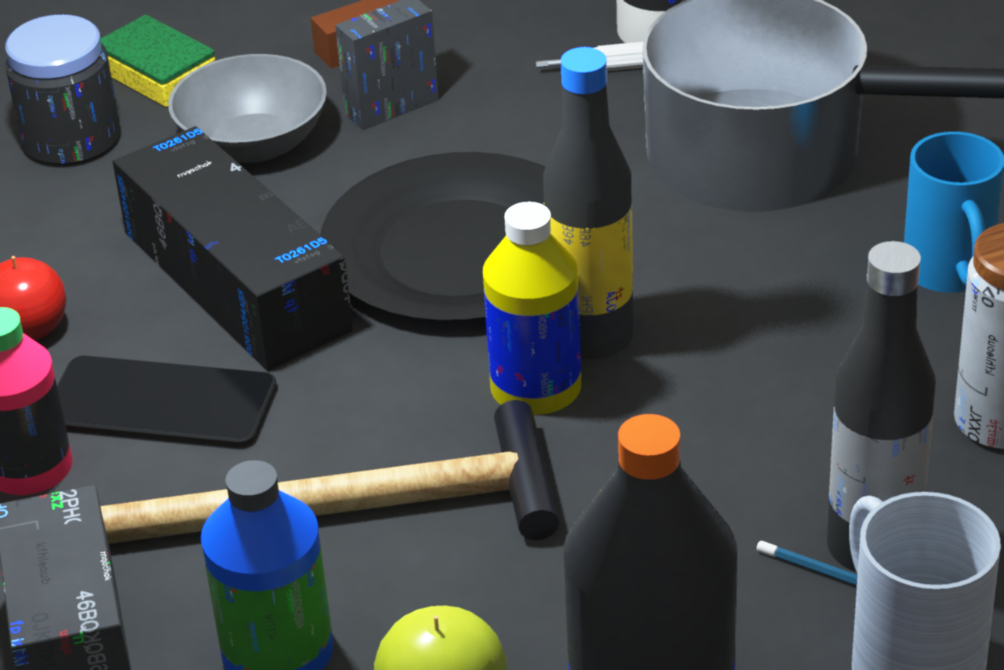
1. Please determine whether the sponge at <153, 57> is closer to the camera than the point at <998, 167>. (Y/N)
N
2. Say whether the bottle at <267, 576> sits closer to the lens than the box at <234, 247> does. (Y/N)
Y
3. how far away is the point at <2, 332> from the camera in this shot
Report lengths in m. Use a full sentence.
The camera is separated from the point at <2, 332> by 1.55 m.
4. Please give distance of the bottle at <267, 576> from the hammer at <381, 488>. Report lengths in m. Use a full sentence.
A straight line from the bottle at <267, 576> to the hammer at <381, 488> would be 0.18 m long.
5. How far away does the hammer at <381, 488> sit from the point where this was shot? Report lengths in m. Use a full sentence.
The z-distance from the camera to the hammer at <381, 488> is 1.57 m.
6. How far is the sponge at <153, 57> from the box at <234, 247>? Report lengths in m. Use a full sentence.
The segment joining the sponge at <153, 57> and the box at <234, 247> has a length of 0.33 m.
7. Would you say the point at <854, 74> sits under 1 m away from the camera? (Y/N)
N
